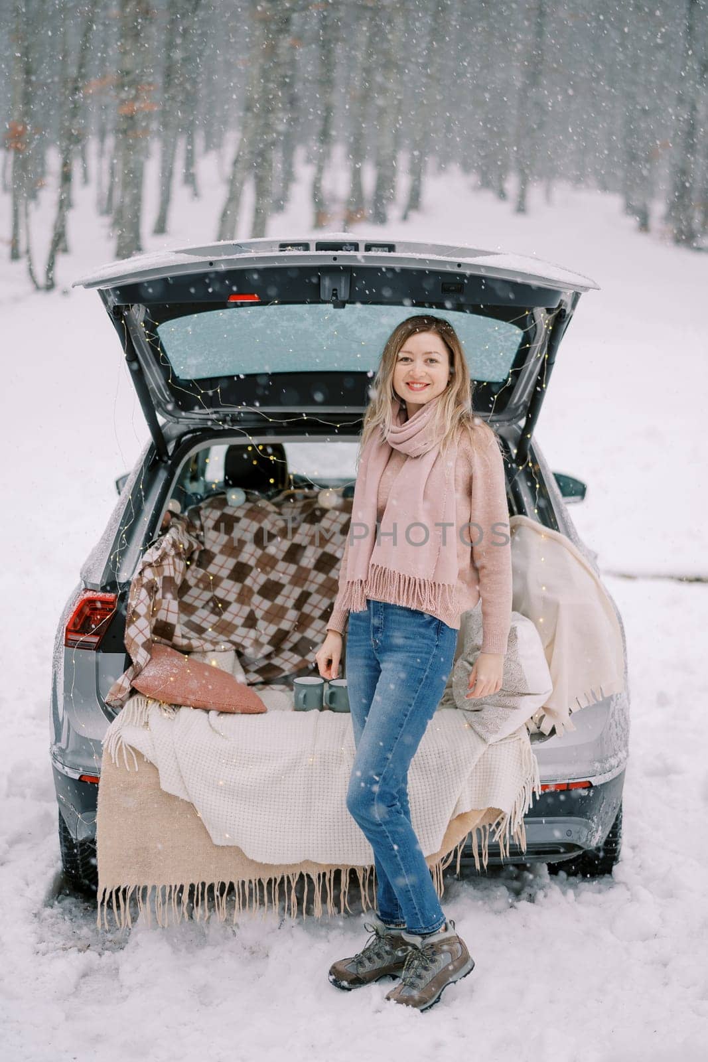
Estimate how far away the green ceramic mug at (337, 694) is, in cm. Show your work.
Edges: (337, 678), (337, 712)
Physical size ≈ 11.9 cm
Size in the image = 712 - 678 = 34 px
Focal length ≈ 840 px
Distance = focal length · physical size / size in the image = 840 · 11.9 / 34 = 294.0 cm
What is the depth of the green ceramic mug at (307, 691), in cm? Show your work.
Edges: (308, 676), (308, 711)
Physical size ≈ 12.6 cm
Size in the image = 711 - 676 = 35 px
Distance = focal length · physical size / size in the image = 840 · 12.6 / 35 = 302.4 cm
